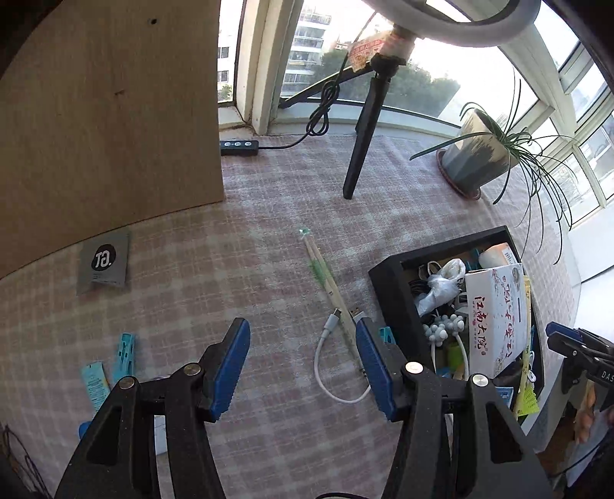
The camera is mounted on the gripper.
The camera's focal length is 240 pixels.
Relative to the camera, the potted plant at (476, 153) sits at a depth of 30 cm.
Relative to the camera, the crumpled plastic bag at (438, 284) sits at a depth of 22 cm.
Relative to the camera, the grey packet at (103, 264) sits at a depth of 17 cm.
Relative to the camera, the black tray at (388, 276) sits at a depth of 22 cm.
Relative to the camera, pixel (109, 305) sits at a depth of 16 cm.
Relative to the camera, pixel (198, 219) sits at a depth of 22 cm.
